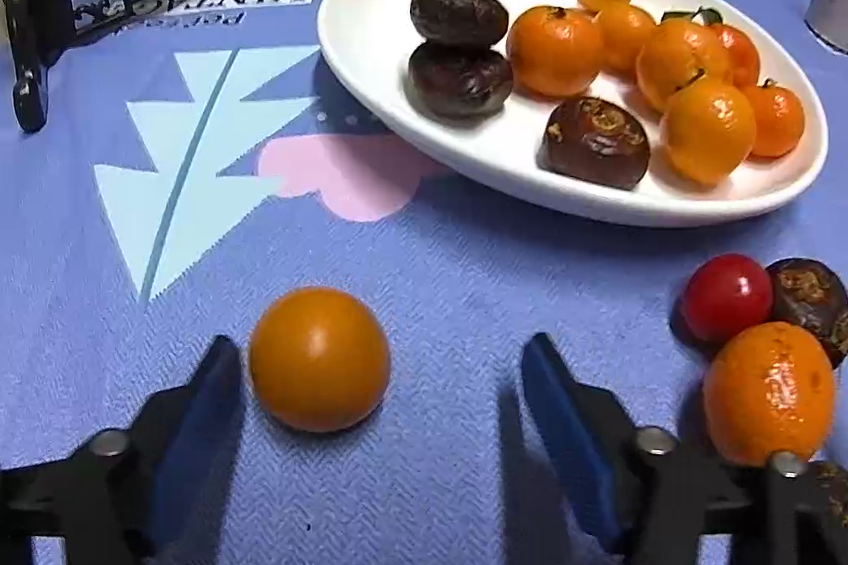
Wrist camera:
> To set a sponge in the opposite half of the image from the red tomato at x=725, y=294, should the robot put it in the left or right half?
left
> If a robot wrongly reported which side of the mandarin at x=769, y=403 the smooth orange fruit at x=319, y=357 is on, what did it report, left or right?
right
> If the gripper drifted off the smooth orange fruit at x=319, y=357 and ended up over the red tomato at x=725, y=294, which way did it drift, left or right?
right
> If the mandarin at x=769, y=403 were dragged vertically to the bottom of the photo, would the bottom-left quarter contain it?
no
